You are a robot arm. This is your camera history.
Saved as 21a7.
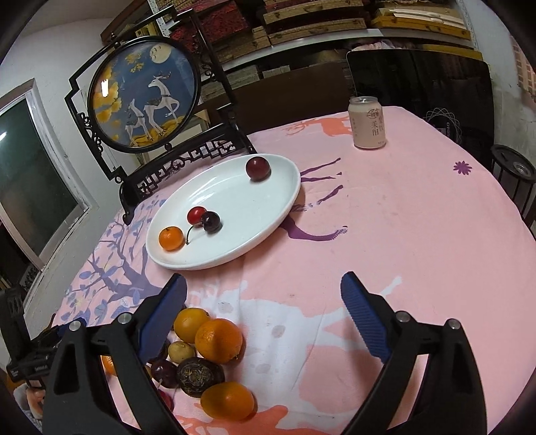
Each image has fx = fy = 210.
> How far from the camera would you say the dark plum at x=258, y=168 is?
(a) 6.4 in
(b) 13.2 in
(b)
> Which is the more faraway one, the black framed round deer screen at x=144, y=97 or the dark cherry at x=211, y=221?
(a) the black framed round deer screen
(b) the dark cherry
(a)
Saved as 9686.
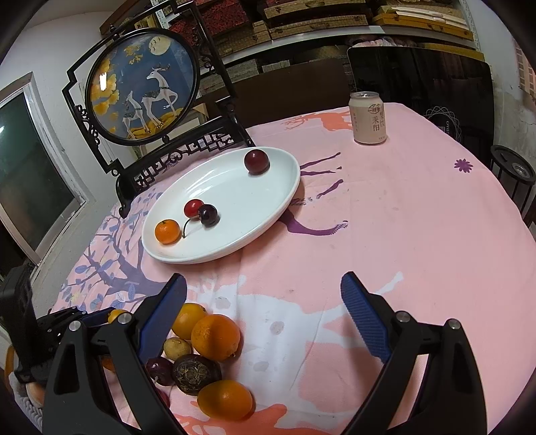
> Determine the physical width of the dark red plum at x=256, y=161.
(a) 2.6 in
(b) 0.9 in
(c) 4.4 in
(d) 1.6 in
(d)
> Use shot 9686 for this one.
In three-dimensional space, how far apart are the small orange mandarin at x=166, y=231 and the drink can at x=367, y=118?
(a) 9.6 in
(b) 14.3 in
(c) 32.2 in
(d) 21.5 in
(b)
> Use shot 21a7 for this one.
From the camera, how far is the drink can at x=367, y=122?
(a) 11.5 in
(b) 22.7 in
(a)
